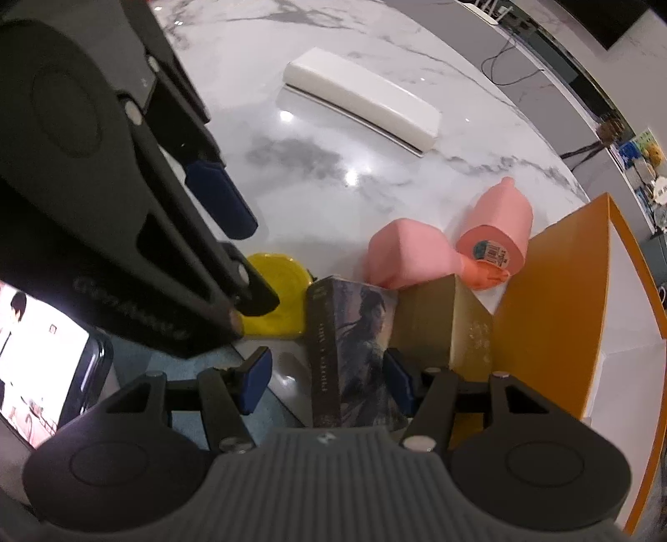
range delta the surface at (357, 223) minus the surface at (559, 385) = 4.3 inches
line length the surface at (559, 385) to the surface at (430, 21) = 73.9 inches
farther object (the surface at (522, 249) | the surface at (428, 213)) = the surface at (428, 213)
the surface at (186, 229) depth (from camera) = 2.8 inches
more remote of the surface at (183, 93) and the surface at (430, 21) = the surface at (430, 21)
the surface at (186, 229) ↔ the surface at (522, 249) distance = 8.7 inches
